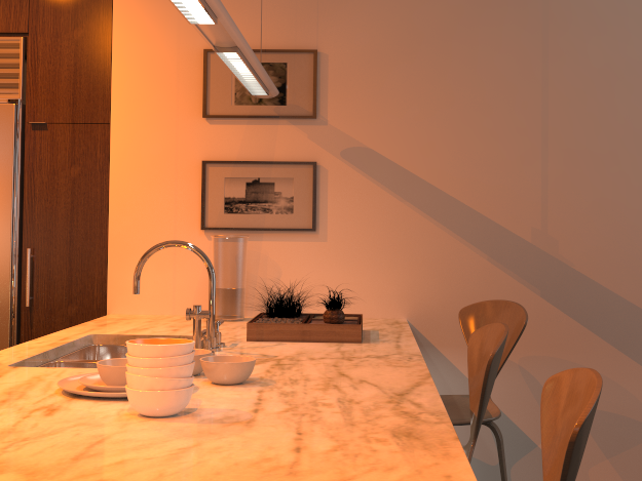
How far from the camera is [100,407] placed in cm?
194

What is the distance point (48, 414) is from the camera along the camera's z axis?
1861mm

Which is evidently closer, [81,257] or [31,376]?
[31,376]

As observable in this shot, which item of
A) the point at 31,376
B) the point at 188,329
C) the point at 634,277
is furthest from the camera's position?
the point at 634,277

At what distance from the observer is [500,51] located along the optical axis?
3872mm

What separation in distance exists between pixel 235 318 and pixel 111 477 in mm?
2313

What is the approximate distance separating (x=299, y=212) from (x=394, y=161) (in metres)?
0.47

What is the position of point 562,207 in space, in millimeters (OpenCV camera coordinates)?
(1030, -141, 3871)

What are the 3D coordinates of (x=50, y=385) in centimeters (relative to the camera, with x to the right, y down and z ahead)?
(-65, 34, 220)

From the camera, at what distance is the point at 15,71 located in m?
4.02

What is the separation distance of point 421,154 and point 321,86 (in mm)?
524

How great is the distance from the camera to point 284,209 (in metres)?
3.91

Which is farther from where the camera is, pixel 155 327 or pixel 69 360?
pixel 155 327

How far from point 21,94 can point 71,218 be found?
594 millimetres

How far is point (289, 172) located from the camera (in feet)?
12.8

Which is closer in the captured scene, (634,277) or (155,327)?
(155,327)

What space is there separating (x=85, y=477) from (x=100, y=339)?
1890mm

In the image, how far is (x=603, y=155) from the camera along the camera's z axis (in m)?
3.86

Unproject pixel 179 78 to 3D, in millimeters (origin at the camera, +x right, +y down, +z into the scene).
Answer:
(-617, -707, 3945)

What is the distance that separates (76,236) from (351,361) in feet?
6.03

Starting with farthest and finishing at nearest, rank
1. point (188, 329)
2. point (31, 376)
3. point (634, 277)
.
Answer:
point (634, 277) > point (188, 329) > point (31, 376)

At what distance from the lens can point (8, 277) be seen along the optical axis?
13.2 ft

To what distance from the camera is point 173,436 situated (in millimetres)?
1682
